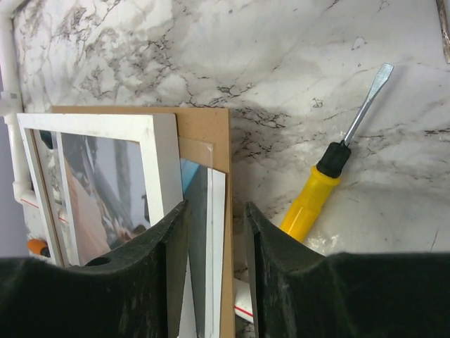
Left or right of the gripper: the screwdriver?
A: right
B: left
A

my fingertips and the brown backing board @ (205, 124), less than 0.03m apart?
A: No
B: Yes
A

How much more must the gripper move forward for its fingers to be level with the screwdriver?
0.012m

